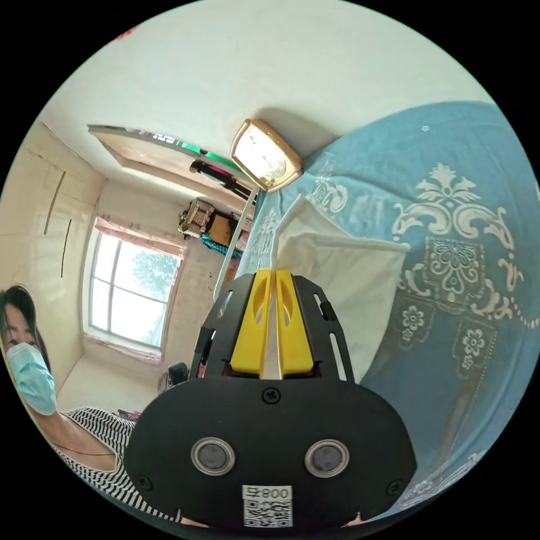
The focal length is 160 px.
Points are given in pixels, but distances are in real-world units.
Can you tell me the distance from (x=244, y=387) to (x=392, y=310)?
0.306 metres

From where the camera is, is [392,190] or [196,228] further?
[196,228]

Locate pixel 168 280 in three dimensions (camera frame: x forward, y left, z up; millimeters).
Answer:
(3110, 2330, -141)

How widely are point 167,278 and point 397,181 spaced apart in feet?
12.711

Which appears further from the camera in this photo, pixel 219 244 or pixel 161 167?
pixel 219 244

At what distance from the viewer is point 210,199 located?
2.036m

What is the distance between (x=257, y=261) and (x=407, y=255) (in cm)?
70.9

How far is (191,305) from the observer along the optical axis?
3.238 metres

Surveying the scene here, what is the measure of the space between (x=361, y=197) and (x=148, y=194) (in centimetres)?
364.6

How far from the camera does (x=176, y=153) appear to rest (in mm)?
898

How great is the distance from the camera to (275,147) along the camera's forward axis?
1.984 ft

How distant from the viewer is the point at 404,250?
23.9cm

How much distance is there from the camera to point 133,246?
8.508 feet

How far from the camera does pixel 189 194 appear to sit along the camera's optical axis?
207.7cm

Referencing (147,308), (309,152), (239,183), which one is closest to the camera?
(309,152)

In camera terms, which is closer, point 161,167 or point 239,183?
point 239,183

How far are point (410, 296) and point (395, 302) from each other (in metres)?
0.032

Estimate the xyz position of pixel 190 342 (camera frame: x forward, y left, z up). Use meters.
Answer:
(3.323, 1.959, -1.636)

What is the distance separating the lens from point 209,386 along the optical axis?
0.045 meters

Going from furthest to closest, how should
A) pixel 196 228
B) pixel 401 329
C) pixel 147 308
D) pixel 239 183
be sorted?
pixel 147 308 → pixel 196 228 → pixel 239 183 → pixel 401 329

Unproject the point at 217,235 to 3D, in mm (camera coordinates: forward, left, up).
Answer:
(2490, 897, 654)

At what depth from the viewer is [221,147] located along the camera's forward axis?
84.9 centimetres

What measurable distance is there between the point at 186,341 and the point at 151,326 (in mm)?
1035
